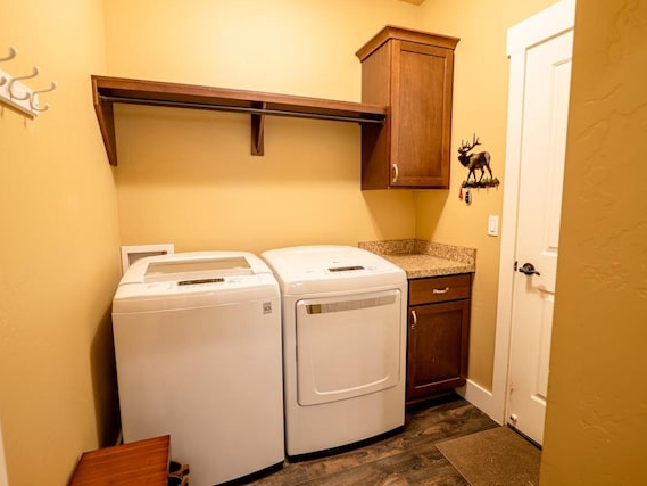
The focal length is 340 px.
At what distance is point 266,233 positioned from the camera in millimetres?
2276

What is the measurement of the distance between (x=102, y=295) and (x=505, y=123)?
2.28 m

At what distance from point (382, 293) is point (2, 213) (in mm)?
1497

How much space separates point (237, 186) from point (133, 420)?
137 cm

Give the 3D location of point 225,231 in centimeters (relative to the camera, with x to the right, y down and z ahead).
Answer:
(-63, -7, 218)

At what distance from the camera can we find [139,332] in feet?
4.53

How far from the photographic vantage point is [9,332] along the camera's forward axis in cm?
78

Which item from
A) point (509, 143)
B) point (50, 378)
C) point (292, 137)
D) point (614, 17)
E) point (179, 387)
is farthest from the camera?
point (292, 137)

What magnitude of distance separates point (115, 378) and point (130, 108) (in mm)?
1493

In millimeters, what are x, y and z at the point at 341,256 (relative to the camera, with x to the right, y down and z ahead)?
(109, 82, 2030)

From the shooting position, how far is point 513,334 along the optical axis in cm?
195

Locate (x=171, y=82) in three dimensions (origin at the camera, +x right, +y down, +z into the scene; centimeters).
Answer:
(-85, -89, 189)

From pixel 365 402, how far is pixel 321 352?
1.35ft

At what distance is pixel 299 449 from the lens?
67.5 inches

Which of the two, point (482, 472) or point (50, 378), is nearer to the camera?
point (50, 378)

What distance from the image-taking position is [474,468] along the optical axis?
1696mm

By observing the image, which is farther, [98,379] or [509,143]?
[509,143]

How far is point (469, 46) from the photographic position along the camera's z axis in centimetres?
212

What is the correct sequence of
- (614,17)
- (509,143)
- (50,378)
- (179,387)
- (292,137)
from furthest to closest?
(292,137) > (509,143) > (179,387) > (50,378) > (614,17)

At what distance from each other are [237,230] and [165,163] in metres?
0.58

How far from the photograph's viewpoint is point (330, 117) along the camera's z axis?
7.12 feet

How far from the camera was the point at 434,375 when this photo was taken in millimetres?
2162

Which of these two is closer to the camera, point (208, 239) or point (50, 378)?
point (50, 378)
